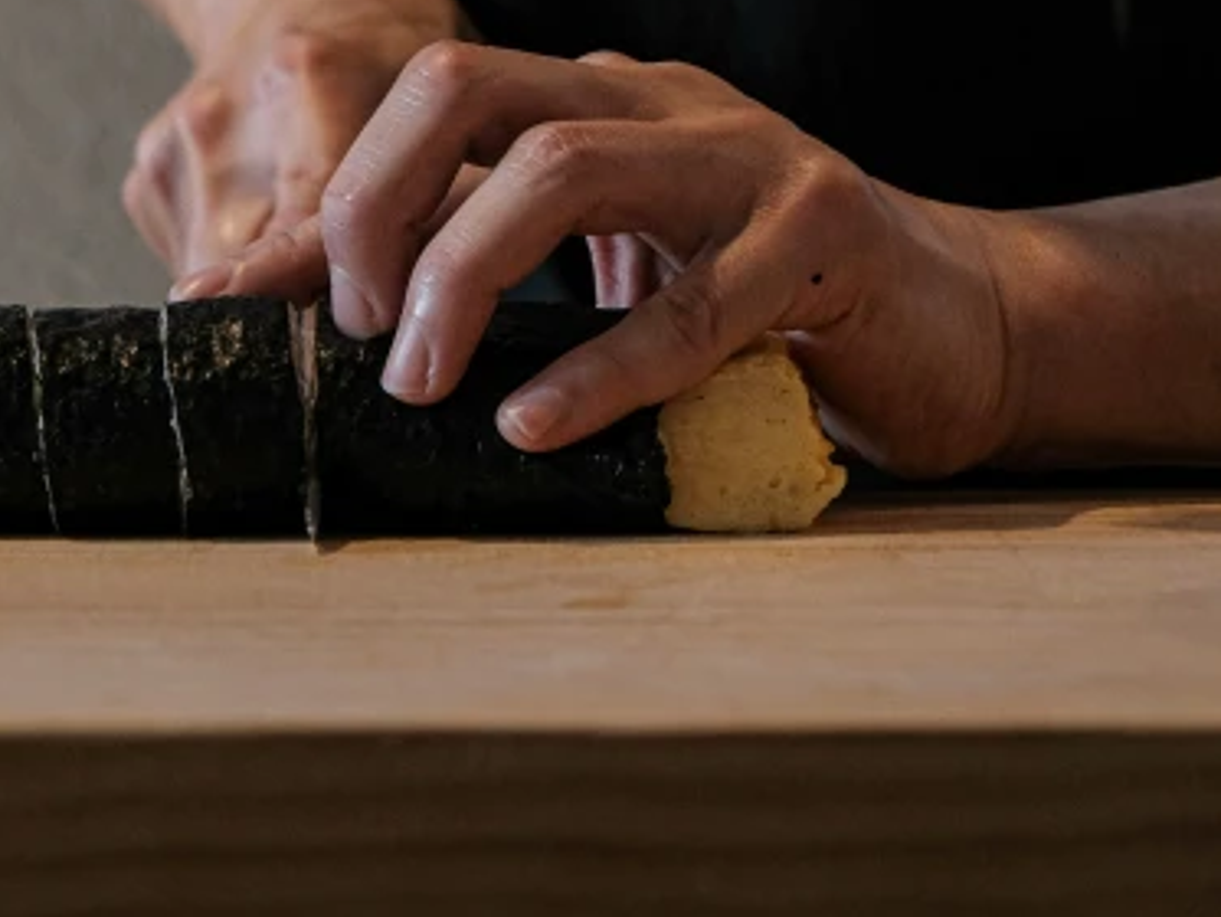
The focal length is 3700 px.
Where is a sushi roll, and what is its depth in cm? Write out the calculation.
Location: (469, 447)
Edges: (319, 427), (662, 463)
Apparent size = √((662 - 319)² + (463 - 427)²) = 345 px
True size ≈ 7.5 cm
Depth = focal length × true size / apparent size = 3700 × 7.5 / 345 = 80.4 cm
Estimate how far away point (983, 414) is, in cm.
84.8
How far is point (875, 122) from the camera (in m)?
1.013
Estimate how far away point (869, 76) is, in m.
1.006
